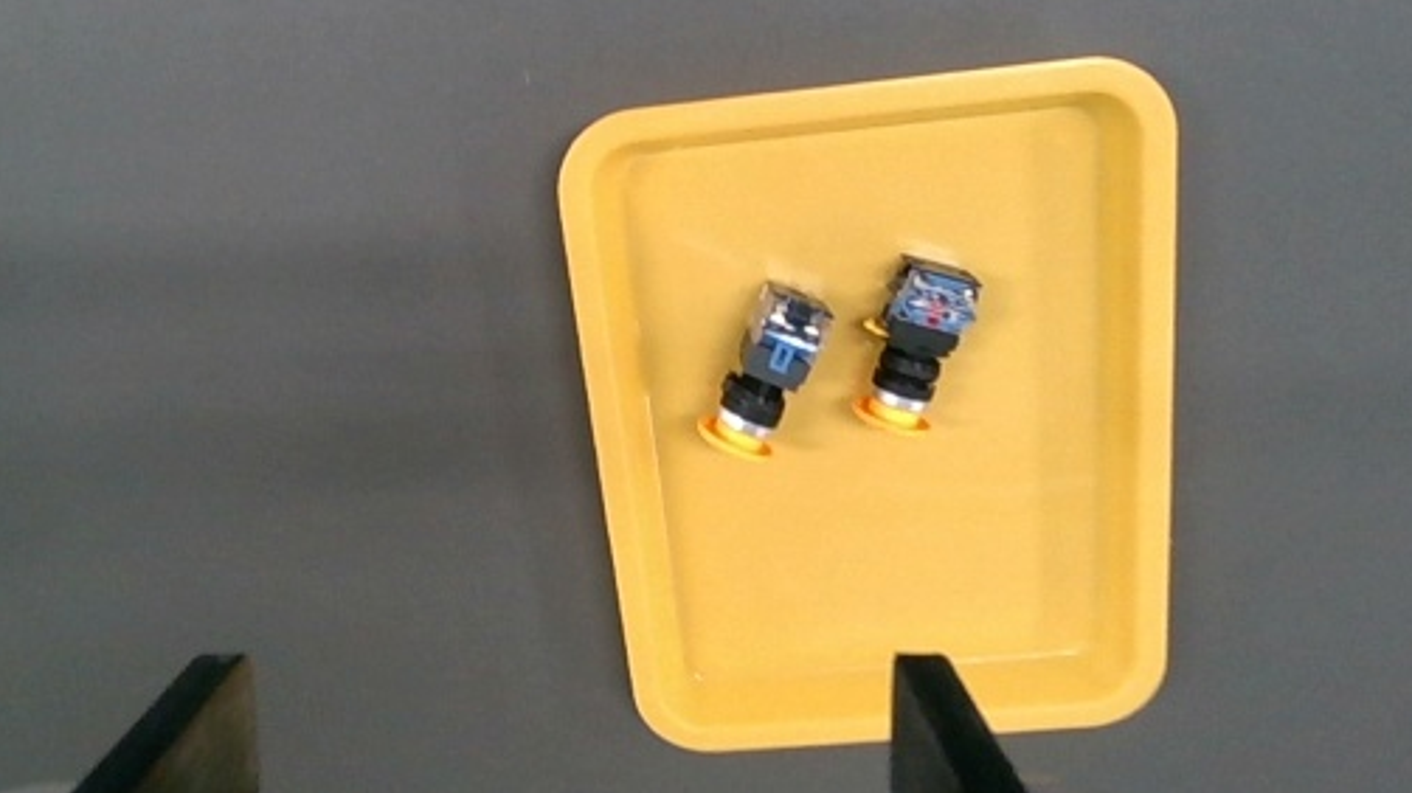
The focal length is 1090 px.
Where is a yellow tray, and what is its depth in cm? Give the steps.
Position in the image: (994, 544)
Edges: (596, 446), (1172, 382)
Apparent span = √((1172 - 596)² + (446 - 382)²) = 580 px
True span ≈ 26.8 cm
Distance from the camera = focal length · true span / apparent span = 1090 · 26.8 / 580 = 50.4 cm
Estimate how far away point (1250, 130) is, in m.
0.483
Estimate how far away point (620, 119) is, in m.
0.470
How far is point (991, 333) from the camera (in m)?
0.517
